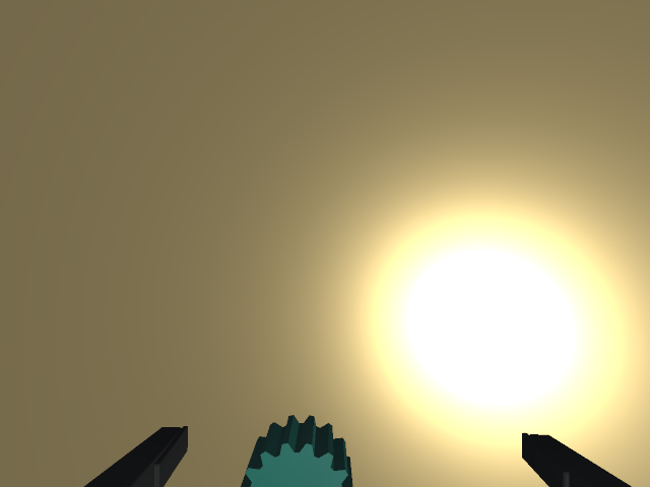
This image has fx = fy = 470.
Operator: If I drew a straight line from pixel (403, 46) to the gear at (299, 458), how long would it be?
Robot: Approx. 12.9 centimeters.
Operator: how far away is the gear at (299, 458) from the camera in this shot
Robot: Approx. 13.1 centimeters.
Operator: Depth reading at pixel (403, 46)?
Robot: Approx. 15.0 centimeters.
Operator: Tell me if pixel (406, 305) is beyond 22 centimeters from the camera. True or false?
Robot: False.
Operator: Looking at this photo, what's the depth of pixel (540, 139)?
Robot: Approx. 15.0 centimeters.
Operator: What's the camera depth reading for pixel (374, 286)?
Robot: Approx. 15.1 centimeters.
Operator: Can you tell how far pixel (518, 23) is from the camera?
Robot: Approx. 15.0 centimeters.
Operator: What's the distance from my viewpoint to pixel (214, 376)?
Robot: Approx. 15.2 centimeters.
